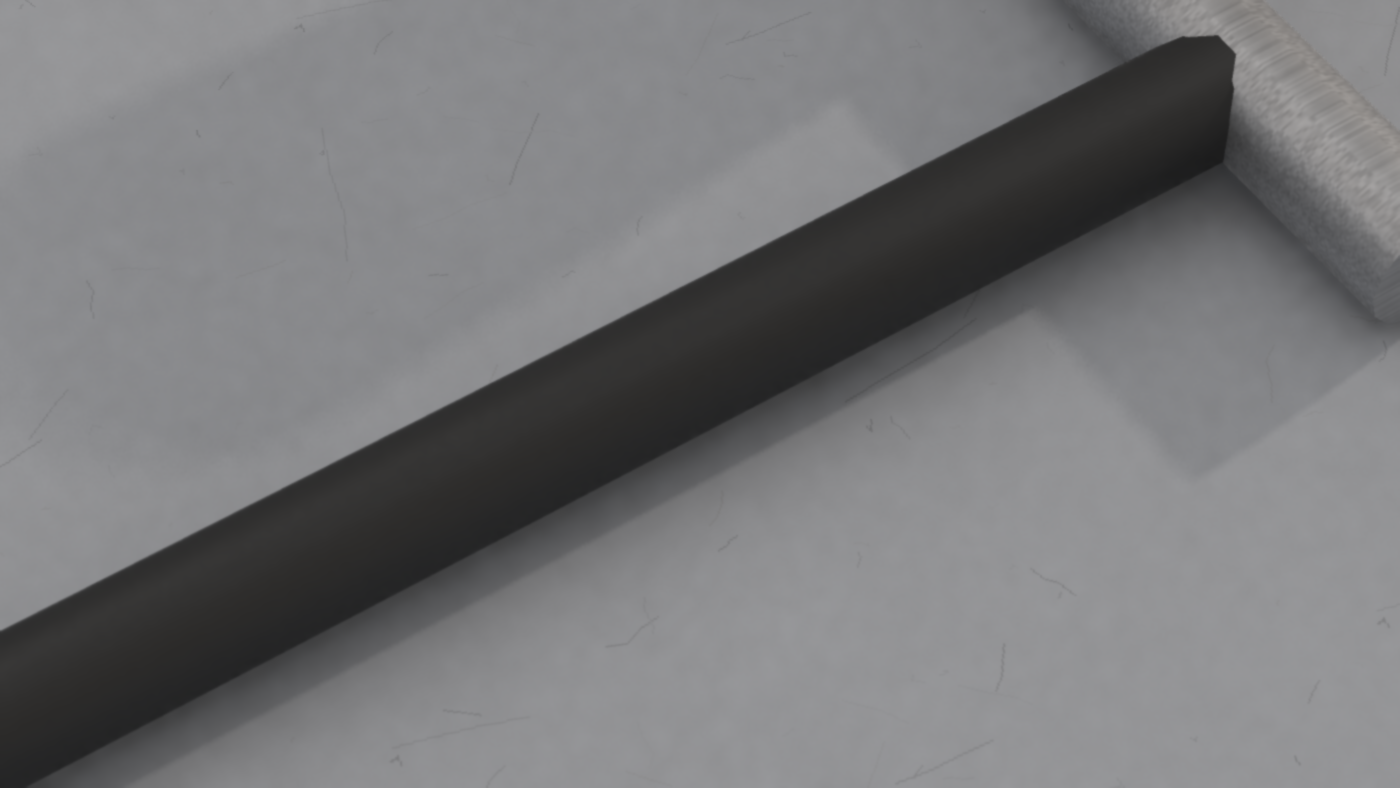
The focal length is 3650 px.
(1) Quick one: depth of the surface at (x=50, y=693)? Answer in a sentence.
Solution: Along the camera's viewing axis, the surface at (x=50, y=693) is 58.8 cm out.
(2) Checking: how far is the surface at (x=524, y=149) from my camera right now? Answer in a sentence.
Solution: The surface at (x=524, y=149) has a depth from the camera of 69.0 cm.
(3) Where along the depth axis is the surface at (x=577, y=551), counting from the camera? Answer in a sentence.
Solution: The surface at (x=577, y=551) has a depth from the camera of 63.3 cm.
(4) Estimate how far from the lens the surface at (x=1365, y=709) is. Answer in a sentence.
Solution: As far as I can tell, the surface at (x=1365, y=709) is 61.3 cm from the camera.
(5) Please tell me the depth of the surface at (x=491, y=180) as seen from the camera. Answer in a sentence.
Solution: The distance between the camera and the surface at (x=491, y=180) comes out to 68.5 cm.
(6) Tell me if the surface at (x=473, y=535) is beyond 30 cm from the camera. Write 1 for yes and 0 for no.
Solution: 1
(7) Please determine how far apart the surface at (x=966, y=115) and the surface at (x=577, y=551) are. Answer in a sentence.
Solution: The real-world distance between the surface at (x=966, y=115) and the surface at (x=577, y=551) is approximately 12.5 cm.
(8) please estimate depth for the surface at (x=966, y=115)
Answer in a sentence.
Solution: From where the picture was taken, the surface at (x=966, y=115) is about 69.5 cm away.
